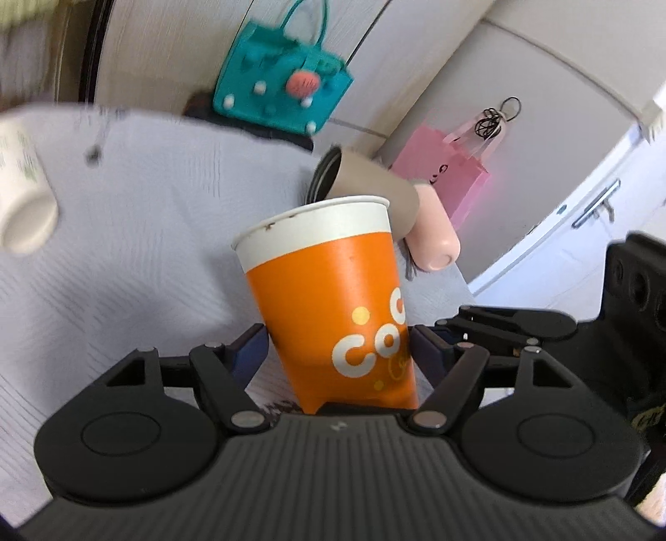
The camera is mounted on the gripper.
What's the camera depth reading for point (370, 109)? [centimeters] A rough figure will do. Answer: ~101 centimetres
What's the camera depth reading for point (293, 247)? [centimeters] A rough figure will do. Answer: ~13 centimetres
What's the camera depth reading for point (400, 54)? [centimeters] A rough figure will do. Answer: ~84 centimetres
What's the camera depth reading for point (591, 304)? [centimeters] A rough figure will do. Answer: ~115 centimetres
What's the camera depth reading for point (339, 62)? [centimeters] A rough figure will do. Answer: ~72 centimetres
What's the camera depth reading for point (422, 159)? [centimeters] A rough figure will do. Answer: ~93 centimetres
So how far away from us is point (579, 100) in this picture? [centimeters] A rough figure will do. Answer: ~56 centimetres
